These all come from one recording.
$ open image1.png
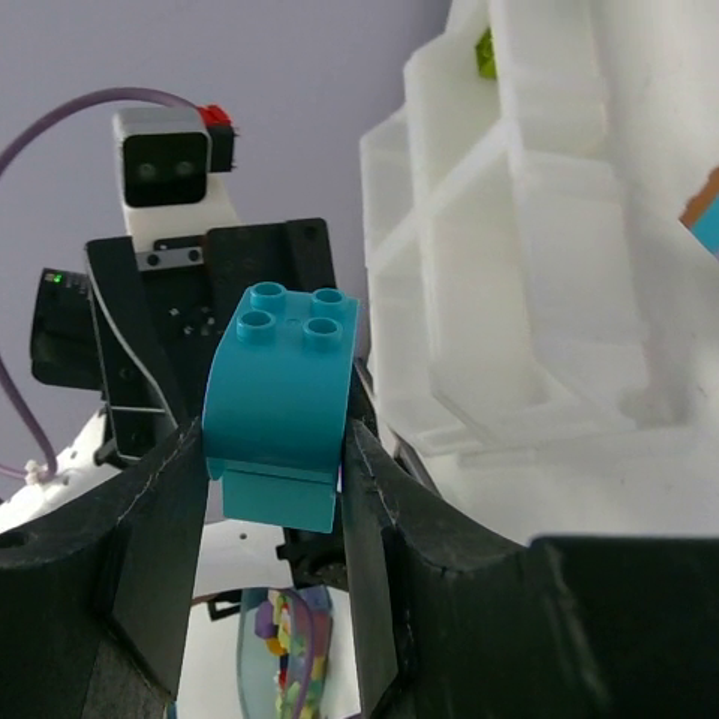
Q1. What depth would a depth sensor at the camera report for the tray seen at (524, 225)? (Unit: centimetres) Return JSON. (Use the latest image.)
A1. {"value_cm": 32.8}

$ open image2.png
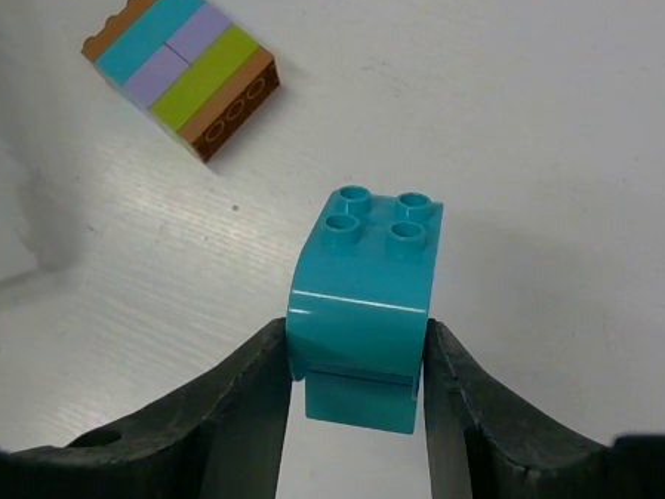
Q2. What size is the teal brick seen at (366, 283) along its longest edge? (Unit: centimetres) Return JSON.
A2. {"value_cm": 6.6}

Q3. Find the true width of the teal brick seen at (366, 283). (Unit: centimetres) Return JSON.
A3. {"value_cm": 3.2}

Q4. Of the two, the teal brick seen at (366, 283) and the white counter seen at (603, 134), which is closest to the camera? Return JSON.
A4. {"value": "teal brick"}

